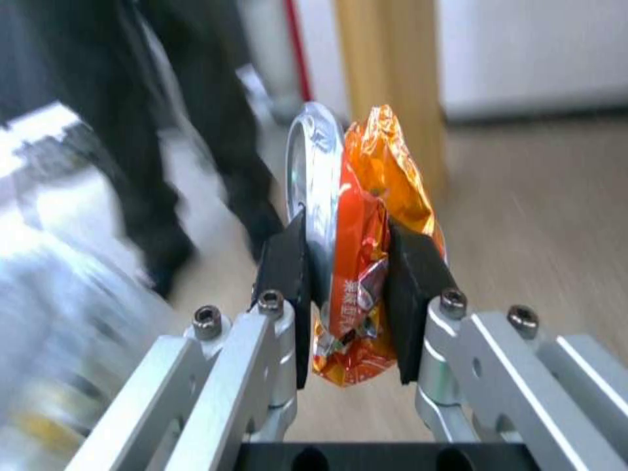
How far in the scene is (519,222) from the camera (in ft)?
2.067

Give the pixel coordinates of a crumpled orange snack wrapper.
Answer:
[364,261]

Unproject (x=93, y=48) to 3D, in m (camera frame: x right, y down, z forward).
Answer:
(-0.423, -0.267, 0.596)

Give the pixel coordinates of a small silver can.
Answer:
(314, 190)

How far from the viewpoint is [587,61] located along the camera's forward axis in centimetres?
77.3

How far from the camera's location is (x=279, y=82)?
1.562 metres

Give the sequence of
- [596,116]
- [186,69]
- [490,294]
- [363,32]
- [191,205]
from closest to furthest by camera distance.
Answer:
[363,32] → [490,294] → [186,69] → [596,116] → [191,205]

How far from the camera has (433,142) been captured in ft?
2.337

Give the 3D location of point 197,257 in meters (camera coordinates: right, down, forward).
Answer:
(-0.356, 0.054, 0.952)

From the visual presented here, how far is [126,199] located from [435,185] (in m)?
0.723

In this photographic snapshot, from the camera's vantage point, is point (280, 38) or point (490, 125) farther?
point (280, 38)

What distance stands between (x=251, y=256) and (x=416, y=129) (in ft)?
1.560

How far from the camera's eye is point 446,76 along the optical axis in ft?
3.181

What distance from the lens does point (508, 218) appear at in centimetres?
64.8

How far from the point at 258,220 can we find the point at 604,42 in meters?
0.899

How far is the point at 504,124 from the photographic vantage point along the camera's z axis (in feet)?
3.029

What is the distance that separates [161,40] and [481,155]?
32.05 inches

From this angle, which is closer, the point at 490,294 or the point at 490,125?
the point at 490,294

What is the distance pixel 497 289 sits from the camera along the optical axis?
0.533m
